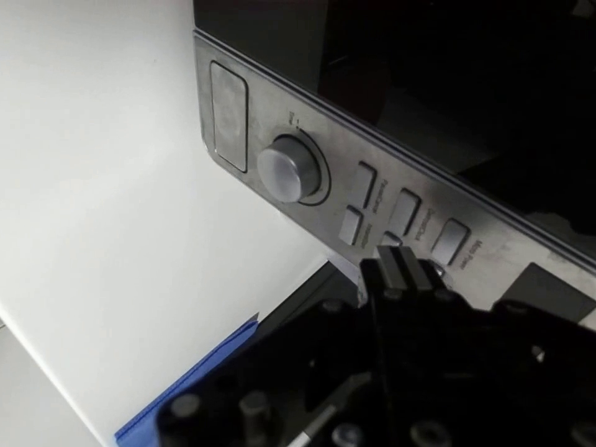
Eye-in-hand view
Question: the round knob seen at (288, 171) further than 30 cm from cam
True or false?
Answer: False

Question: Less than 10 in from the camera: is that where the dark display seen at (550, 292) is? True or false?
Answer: True

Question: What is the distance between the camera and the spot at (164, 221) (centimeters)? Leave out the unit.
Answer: 32.3

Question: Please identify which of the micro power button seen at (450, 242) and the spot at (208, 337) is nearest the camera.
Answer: micro power button seen at (450, 242)

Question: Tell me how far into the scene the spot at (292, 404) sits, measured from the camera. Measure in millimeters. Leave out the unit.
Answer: 100

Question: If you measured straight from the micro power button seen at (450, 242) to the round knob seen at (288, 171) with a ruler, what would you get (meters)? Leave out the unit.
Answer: 0.082

